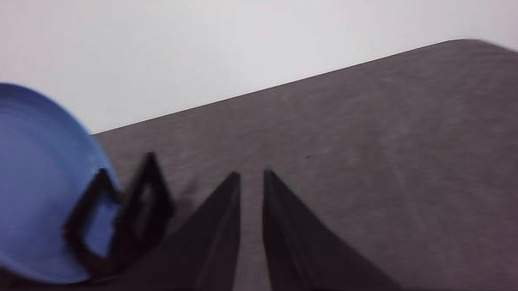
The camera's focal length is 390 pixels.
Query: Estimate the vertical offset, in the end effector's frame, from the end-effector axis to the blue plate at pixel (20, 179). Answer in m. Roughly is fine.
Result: 0.13 m down
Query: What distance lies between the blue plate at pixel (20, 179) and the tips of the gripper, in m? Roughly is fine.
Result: Approx. 0.32 m
